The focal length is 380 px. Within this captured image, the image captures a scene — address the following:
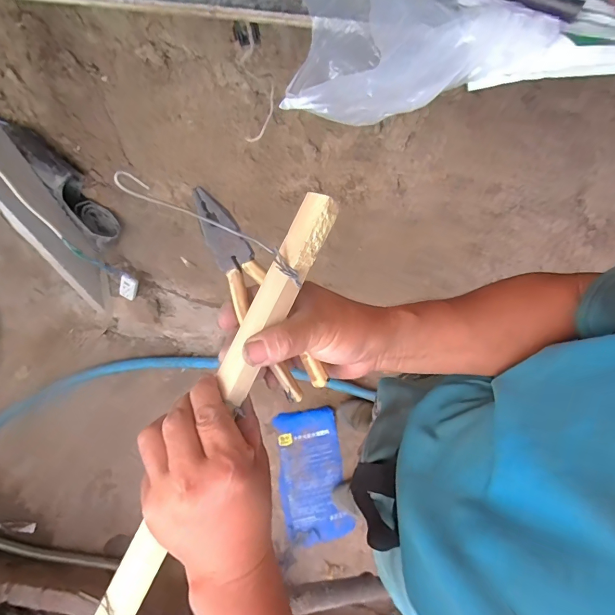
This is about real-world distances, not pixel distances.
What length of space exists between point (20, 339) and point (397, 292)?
1.479 m

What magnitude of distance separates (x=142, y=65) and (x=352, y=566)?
1512mm

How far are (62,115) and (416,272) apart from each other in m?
1.035

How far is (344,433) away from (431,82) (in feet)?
3.846

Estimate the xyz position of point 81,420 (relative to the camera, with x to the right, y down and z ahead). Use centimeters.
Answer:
(-83.5, 41.8, 139.4)

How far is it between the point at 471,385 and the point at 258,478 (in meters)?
0.260

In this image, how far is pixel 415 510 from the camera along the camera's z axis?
325mm

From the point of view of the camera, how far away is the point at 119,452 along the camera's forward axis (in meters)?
1.342

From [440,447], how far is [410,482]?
45 millimetres

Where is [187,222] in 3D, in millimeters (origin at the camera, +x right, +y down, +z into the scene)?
(-347, -245, 1088)

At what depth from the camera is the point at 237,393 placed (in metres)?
0.285

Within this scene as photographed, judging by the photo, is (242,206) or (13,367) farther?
(13,367)

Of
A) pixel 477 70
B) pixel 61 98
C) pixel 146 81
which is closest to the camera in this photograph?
pixel 477 70

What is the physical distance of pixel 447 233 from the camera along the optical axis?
3.231 ft

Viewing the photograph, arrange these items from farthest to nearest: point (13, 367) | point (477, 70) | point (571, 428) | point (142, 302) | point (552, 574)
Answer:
point (13, 367) → point (142, 302) → point (477, 70) → point (571, 428) → point (552, 574)

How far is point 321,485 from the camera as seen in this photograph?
131.0 cm

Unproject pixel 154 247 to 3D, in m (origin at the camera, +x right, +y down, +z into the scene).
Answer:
(-0.497, -0.196, 1.228)

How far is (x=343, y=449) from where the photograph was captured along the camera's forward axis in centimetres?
134.4

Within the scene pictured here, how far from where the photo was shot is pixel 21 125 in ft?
3.339

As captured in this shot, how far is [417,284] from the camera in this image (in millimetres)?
1105

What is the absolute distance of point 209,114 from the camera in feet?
2.882

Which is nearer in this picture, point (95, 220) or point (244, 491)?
point (244, 491)

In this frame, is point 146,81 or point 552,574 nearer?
point 552,574
